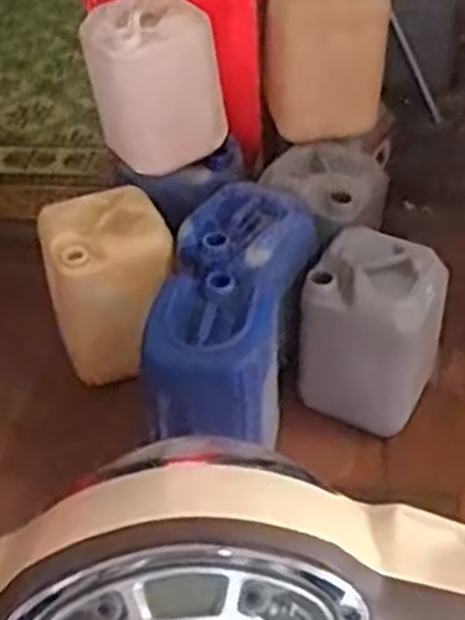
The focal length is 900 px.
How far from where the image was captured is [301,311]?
6.127 ft

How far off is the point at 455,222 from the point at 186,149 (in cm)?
82.2

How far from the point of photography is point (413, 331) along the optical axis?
1767 mm

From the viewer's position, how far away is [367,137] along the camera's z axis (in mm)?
2174

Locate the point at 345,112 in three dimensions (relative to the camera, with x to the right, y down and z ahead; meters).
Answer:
(0.268, -0.470, 2.099)

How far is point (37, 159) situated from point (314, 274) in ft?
4.360

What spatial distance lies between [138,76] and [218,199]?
336 millimetres

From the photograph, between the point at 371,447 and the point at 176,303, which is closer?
the point at 176,303

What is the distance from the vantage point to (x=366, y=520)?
0.581 meters

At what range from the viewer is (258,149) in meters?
2.239

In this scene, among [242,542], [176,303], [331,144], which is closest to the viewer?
[242,542]

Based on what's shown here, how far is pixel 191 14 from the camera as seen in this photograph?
1840 millimetres

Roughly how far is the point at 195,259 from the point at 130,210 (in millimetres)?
223

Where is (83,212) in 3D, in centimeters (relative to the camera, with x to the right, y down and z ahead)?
(-31.0, -20.7, 189.7)

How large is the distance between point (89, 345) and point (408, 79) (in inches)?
51.72

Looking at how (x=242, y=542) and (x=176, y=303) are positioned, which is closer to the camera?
(x=242, y=542)

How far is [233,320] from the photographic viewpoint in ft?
5.556

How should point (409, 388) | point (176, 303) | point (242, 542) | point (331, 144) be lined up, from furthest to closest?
1. point (331, 144)
2. point (409, 388)
3. point (176, 303)
4. point (242, 542)

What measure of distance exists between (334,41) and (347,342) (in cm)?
67.7

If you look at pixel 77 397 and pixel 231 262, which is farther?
pixel 77 397

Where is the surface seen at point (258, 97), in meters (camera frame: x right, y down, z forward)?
(0.063, -0.519, 2.160)

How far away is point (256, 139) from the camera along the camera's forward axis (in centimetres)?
221.3

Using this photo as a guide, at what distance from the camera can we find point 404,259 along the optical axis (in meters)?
1.798
